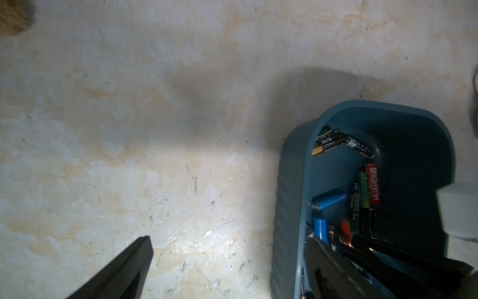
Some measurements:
Question: Looking at the image, how far left or right of the fingertips is the blue battery seen at (324, 202)? Answer in centimeters.
Answer: right: 10.8

Question: Along the gripper's pointing direction, would the blue battery seen at (324, 202) lie beyond a 5cm advance?
Answer: Yes

